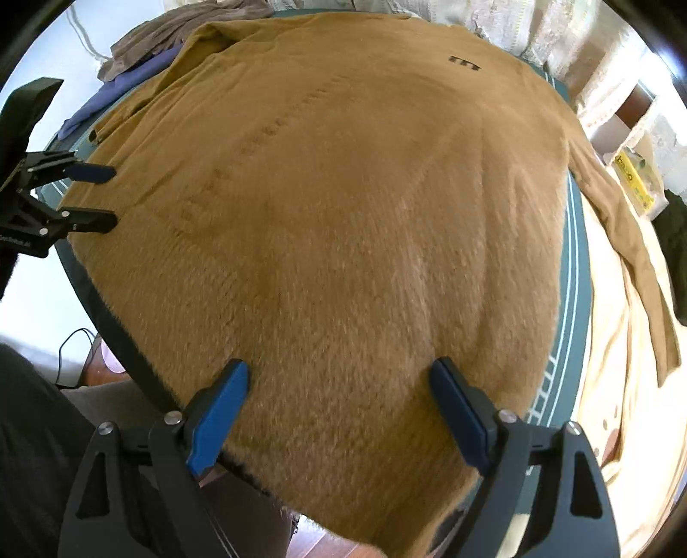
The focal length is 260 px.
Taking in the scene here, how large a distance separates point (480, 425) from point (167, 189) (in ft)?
0.71

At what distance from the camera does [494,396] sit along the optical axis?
10.4 cm

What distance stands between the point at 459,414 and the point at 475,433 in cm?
1.4

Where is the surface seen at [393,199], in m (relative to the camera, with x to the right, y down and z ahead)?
(0.029, -0.048, 0.136)

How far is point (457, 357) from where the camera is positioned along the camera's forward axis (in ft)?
0.37

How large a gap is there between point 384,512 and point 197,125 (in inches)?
11.64

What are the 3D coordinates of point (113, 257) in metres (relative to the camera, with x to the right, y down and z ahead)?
(-0.161, -0.022, 0.135)

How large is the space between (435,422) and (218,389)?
9.4 centimetres

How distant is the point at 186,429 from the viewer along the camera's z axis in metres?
0.06

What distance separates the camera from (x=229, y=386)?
9.4cm

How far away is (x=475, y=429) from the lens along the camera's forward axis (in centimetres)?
6.8

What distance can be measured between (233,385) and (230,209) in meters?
0.10

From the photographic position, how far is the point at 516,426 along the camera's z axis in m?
0.06

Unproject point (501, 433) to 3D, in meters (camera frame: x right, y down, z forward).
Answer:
(0.051, 0.045, 0.062)

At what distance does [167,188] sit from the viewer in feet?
0.48

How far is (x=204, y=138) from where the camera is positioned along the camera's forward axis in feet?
0.53

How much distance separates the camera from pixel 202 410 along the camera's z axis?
0.07 m
